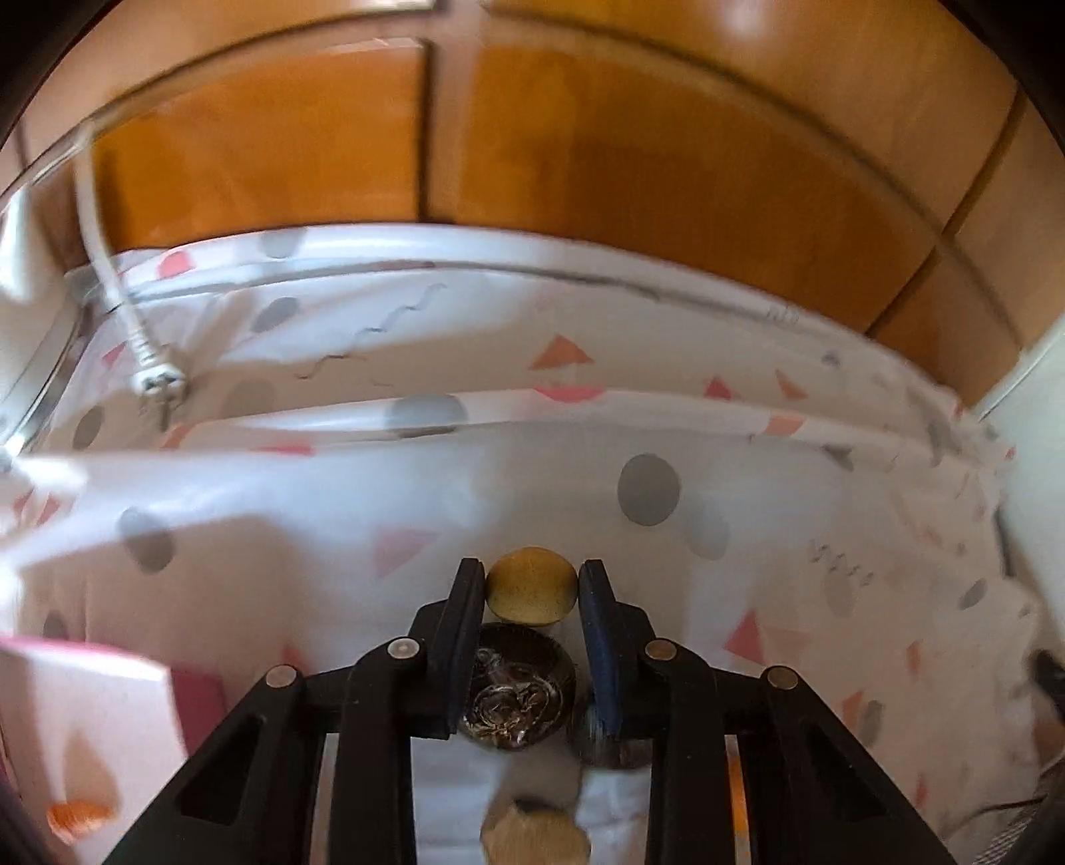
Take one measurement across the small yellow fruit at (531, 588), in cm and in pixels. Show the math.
Real span ≈ 2.5 cm
Edge pixels: (531, 546), (531, 626)
Span in the image = 626 − 546 = 80 px
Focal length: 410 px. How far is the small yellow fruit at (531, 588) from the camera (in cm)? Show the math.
Depth = focal length × real span / span in the image = 410 × 2.5 / 80 = 12.8 cm
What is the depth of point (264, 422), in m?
0.14
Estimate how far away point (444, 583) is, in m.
0.14
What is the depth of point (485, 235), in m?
0.21
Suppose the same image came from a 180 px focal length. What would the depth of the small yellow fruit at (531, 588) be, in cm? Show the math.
Depth = focal length × real span / span in the image = 180 × 2.5 / 80 = 5.6 cm
